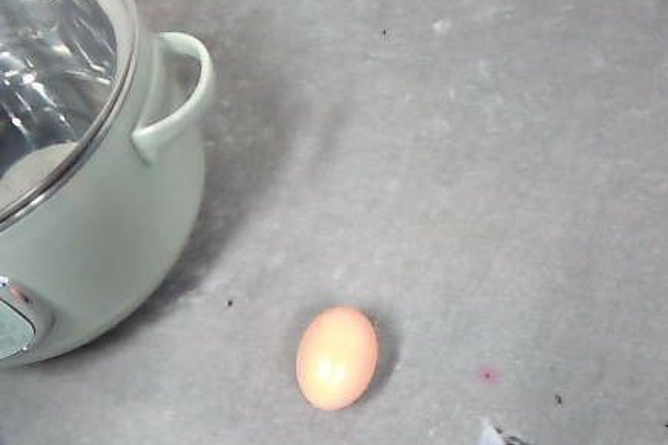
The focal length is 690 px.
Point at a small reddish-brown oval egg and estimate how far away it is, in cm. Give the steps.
Pixel: (337, 359)
Edge pixels: (337, 306), (337, 408)
Span in the image = 408 - 306 = 102 px
Actual span ≈ 5.6 cm
Depth = focal length * actual span / span in the image = 690 * 5.6 / 102 = 37.9 cm
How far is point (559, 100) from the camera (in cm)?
44.5
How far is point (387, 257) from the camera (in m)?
0.424
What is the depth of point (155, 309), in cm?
44.4
